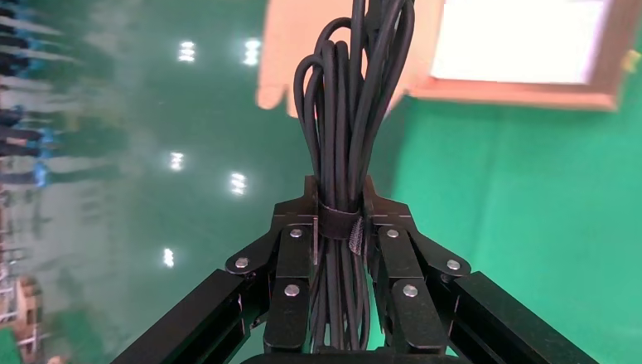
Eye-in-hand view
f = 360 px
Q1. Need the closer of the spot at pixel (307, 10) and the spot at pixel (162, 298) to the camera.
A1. the spot at pixel (307, 10)

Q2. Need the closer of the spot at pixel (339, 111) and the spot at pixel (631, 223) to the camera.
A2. the spot at pixel (339, 111)

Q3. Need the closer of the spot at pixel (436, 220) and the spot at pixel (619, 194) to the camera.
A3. the spot at pixel (619, 194)

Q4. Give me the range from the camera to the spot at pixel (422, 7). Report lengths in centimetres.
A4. 39.5 cm

